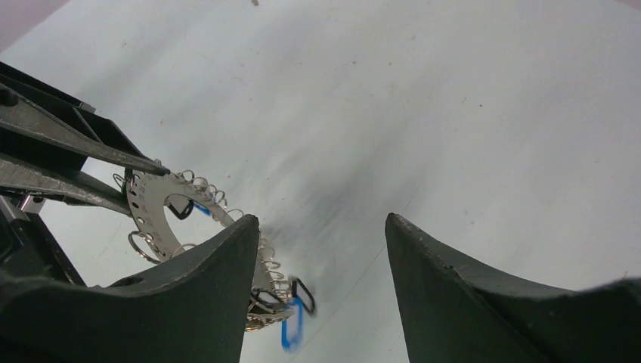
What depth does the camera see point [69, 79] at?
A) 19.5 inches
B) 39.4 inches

A)

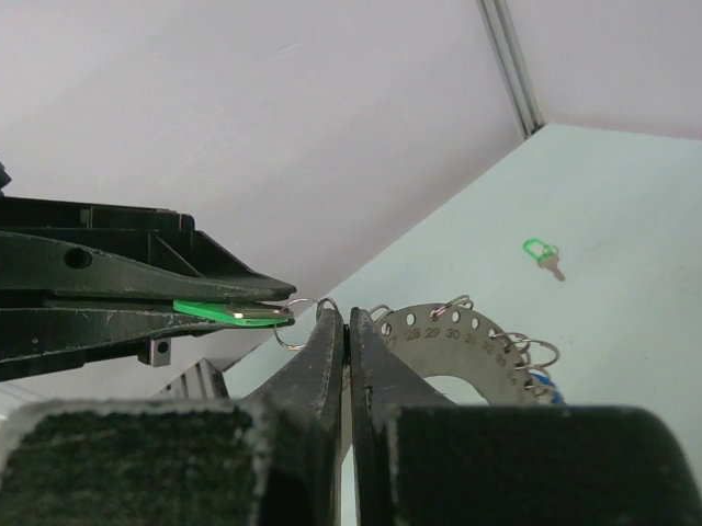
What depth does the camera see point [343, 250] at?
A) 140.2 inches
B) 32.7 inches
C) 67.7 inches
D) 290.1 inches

B)

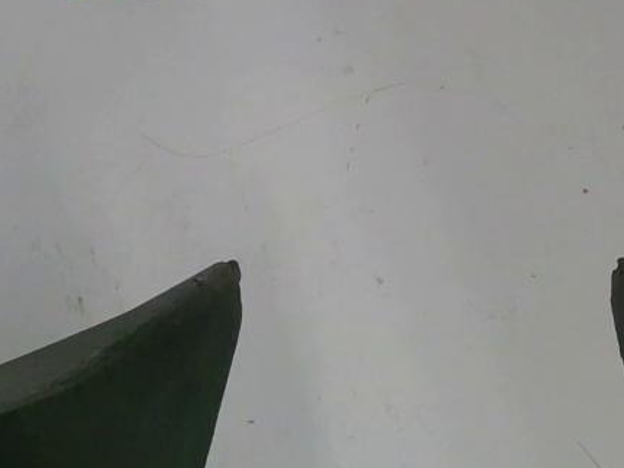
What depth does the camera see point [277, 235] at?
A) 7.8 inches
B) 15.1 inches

B)

